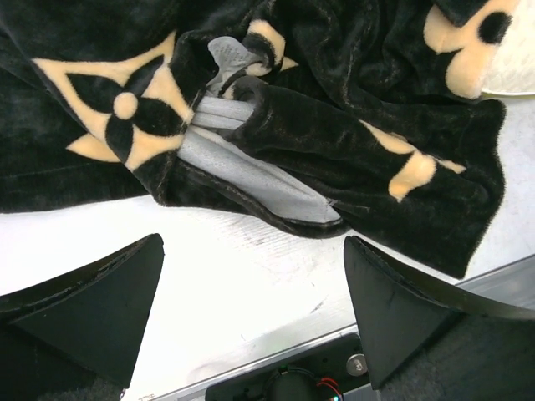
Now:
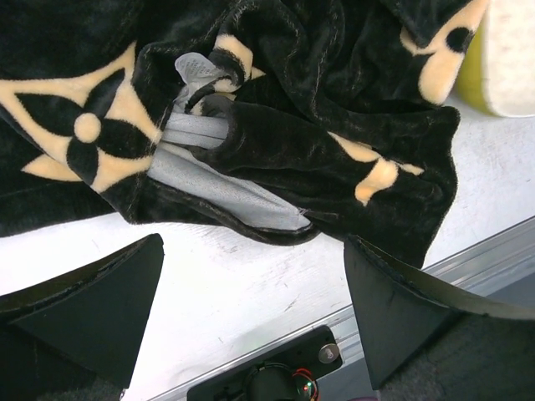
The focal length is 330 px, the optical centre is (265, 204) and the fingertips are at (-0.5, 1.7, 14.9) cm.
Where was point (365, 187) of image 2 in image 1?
[400, 183]
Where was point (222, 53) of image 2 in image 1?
[254, 37]
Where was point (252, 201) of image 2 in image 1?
[279, 188]
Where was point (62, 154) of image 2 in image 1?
[101, 131]
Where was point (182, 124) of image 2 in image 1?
[213, 107]
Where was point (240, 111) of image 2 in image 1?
[268, 90]
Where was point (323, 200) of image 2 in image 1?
[354, 193]
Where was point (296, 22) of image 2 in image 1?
[328, 9]
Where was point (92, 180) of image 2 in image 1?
[126, 157]
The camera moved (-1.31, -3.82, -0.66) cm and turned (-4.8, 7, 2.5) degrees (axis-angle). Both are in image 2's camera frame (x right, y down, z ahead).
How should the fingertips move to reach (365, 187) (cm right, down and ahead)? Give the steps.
In image 1: (400, 183)
Lens distortion: small
With the camera's turn undone = (400, 183) rotated by (4.8, -7, -2.5) degrees = (354, 152)
Parallax in y = 152 − 187 = -35 px
Pixels from centre = 152 − 204 = -52 px
Depth = (focal length × move down − pixels from centre × move ahead) / parallax = (330 × (-3.82) − (-52) × (-0.66)) / (-35) = (-1260.6 − 34.32) / (-35) = -1294.92 / (-35) = 37.0 cm
Right of the camera = (x − centre x) × depth / focal length = (365 − 265) × 37.0 / 330 = 11.2 cm
Down from the camera = (y − centre y) × depth / focal length = (187 − 204) × 37.0 / 330 = -1.9 cm
Offset = (right, down, depth) − fingertips = (11.2, -1.9, 37.0) − (-0.5, 1.7, 14.9) = (11.7, -3.6, 22.1) cm
Would closing now pinch that exact spot? no
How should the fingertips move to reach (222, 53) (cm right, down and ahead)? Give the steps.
In image 1: (254, 37)
Lens distortion: small
With the camera's turn undone = (254, 37) rotated by (4.8, -7, -2.5) degrees = (203, 0)
Parallax in y = 0 − 53 = -53 px
Pixels from centre = 0 − 204 = -204 px
Depth = (focal length × move down − pixels from centre × move ahead) / parallax = (330 × (-3.82) − (-204) × (-0.66)) / (-53) = (-1260.6 − 134.64) / (-53) = -1395.24 / (-53) = 26.3 cm
Right of the camera = (x − centre x) × depth / focal length = (222 − 265) × 26.3 / 330 = -3.4 cm
Down from the camera = (y − centre y) × depth / focal length = (53 − 204) × 26.3 / 330 = -12.0 cm
Offset = (right, down, depth) − fingertips = (-3.4, -12.0, 26.3) − (-0.5, 1.7, 14.9) = (-2.9, -13.7, 11.4) cm
Would closing now pinch that exact spot? no
